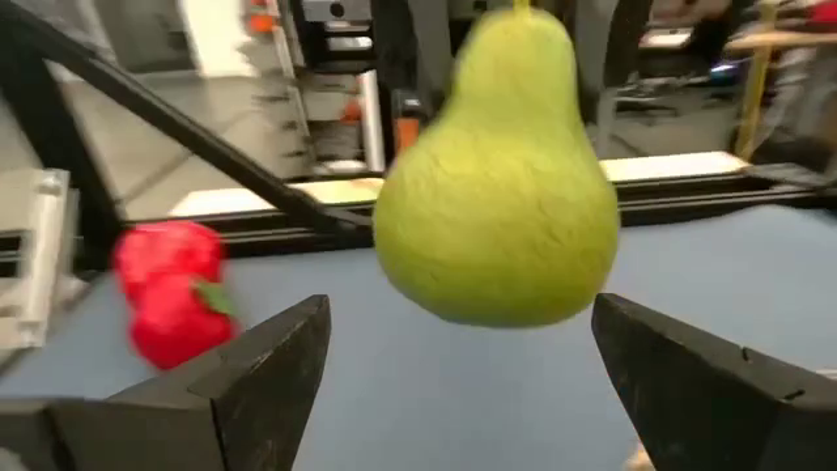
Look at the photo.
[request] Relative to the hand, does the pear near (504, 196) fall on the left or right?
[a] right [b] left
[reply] a
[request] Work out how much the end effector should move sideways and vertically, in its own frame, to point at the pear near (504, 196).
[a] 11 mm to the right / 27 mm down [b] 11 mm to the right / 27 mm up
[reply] b
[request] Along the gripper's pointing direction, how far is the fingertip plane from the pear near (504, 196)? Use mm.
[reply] 12 mm
